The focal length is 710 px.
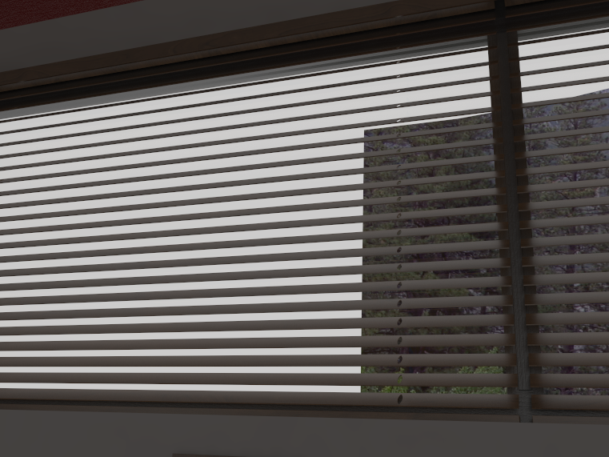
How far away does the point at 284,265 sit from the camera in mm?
1499

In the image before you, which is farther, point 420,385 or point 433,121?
point 433,121

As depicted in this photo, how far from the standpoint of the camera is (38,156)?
1.83 m

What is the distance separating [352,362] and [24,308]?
84cm

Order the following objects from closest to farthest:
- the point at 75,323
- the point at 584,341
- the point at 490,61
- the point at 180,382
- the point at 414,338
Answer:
the point at 584,341, the point at 414,338, the point at 180,382, the point at 490,61, the point at 75,323

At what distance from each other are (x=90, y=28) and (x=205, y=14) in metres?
0.29

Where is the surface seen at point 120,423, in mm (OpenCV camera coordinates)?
(-292, 310, 1115)

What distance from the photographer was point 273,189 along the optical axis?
5.15 feet

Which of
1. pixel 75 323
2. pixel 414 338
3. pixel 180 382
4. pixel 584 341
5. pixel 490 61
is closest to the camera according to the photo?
pixel 584 341

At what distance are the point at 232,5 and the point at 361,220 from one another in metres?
0.58

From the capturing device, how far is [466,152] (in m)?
1.46

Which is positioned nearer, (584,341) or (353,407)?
(584,341)

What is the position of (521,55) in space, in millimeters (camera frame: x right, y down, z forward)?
(449, -359, 1495)

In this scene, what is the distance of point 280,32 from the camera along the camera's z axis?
1.61 m

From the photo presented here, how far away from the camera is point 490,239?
138 centimetres

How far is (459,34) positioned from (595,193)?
45 cm

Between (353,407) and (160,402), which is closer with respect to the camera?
(353,407)

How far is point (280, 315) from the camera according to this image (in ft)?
4.80

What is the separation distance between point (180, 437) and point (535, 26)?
1038 mm

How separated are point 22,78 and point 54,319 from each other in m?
0.66

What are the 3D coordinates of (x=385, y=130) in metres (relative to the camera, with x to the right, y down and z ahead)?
(0.17, -0.21, 1.53)

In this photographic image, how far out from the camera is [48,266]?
169 cm

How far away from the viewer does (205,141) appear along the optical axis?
167 centimetres
